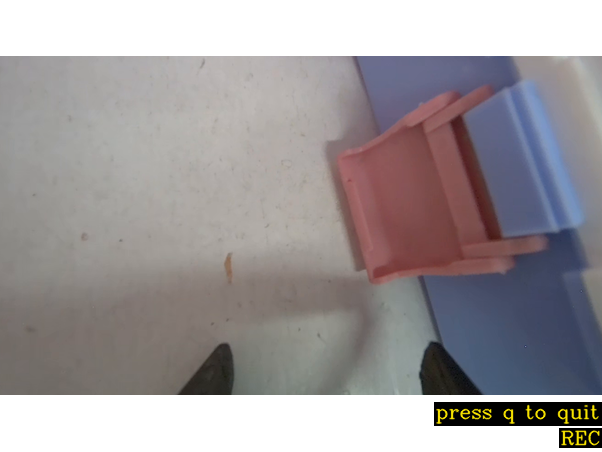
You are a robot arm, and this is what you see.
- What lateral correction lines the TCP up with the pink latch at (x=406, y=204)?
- 2.9 cm right.
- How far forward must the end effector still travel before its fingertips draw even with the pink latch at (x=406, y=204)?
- 3.2 cm.
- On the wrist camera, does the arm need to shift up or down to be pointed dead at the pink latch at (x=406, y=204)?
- Up.
